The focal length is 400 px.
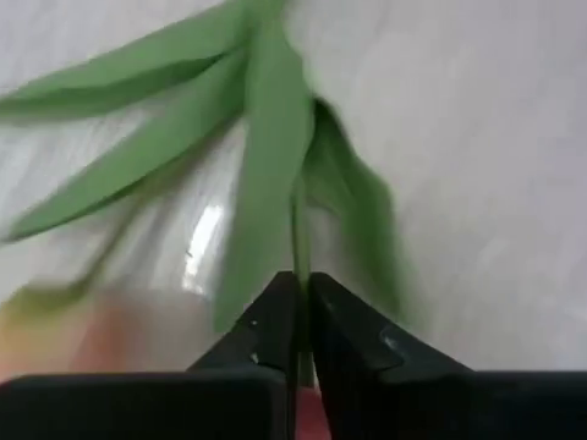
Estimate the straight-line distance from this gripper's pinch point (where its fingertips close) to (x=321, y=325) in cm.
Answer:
2.5

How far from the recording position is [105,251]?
0.124 m

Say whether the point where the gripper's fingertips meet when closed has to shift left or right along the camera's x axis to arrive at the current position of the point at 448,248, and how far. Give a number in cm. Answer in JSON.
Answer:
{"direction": "right", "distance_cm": 4.5}

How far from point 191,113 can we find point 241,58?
2.5 centimetres

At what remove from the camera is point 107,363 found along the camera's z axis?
119 millimetres

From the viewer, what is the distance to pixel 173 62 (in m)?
0.121

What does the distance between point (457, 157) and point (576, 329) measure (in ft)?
0.205

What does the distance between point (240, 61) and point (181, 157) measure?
0.036m

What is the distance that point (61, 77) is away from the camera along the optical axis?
12.1cm

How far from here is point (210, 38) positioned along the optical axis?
0.411 feet

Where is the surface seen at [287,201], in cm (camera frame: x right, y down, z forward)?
(-0.2, -0.6, 12.5)

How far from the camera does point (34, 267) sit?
122 millimetres

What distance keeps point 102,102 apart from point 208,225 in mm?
54

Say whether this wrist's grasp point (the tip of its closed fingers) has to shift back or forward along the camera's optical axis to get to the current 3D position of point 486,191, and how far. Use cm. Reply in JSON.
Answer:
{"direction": "forward", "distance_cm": 1.9}

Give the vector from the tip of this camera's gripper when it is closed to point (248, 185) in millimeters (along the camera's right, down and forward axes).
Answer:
(-17, -31, 15)

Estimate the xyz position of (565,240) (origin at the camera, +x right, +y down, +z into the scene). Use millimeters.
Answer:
(84, 6, 127)

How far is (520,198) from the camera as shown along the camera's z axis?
12.8cm

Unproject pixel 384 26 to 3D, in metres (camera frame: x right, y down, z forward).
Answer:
(0.030, -0.065, 0.135)

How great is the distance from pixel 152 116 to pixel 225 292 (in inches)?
2.47

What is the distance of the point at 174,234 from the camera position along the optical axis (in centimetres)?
12.5

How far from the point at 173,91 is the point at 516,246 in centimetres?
12.0

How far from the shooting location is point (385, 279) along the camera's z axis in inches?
4.87
